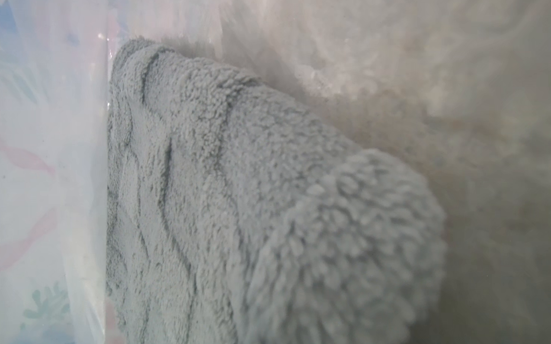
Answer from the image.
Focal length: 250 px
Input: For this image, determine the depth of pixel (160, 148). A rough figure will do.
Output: 15 cm or so.
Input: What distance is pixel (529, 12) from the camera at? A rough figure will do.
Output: Depth: 6 cm.
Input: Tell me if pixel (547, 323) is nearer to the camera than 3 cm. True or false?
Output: false
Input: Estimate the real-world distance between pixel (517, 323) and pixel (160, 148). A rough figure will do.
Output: I'd say 17 cm.
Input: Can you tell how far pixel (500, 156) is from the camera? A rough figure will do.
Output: I'd estimate 7 cm.
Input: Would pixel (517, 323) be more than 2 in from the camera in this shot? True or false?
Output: true
